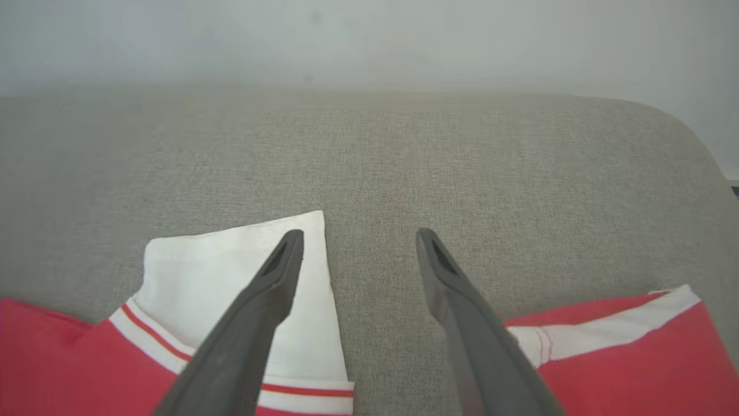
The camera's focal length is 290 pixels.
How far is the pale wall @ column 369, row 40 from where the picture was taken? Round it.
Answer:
38 centimetres
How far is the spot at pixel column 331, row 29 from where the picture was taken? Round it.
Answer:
37 centimetres
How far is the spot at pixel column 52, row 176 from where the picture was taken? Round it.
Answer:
24 centimetres
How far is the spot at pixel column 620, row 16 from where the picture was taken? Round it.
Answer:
32 centimetres
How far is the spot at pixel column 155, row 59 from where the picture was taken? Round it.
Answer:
42 centimetres
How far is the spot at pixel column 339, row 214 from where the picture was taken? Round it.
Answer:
22 centimetres
